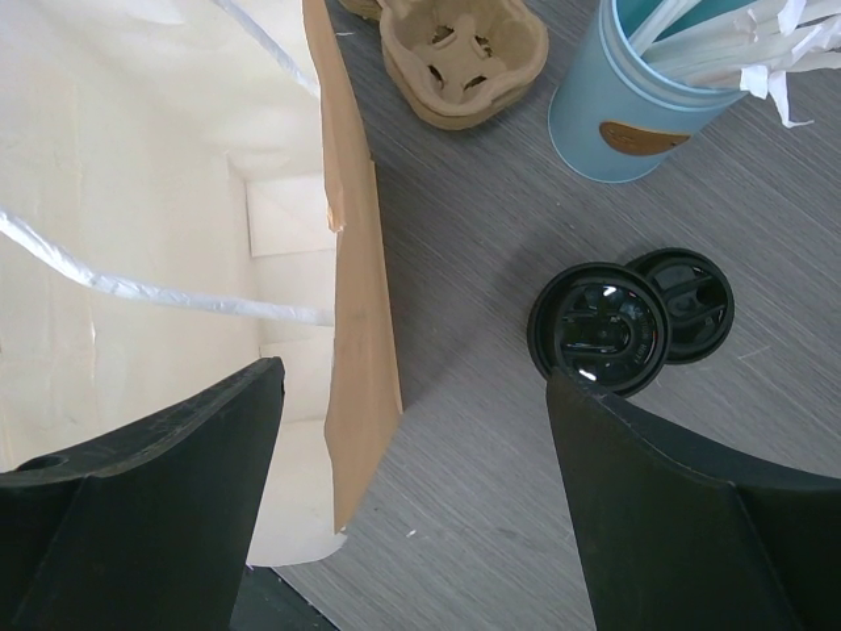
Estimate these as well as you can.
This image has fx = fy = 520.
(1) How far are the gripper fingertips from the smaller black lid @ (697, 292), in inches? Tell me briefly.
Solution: About 12.1 inches.
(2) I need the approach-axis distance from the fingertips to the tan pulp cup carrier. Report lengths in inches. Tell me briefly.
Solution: Around 12.9 inches forward.
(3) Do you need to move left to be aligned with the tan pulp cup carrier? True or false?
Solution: False.
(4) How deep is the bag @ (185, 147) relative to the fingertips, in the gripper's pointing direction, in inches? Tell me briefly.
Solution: Around 7.9 inches to go.
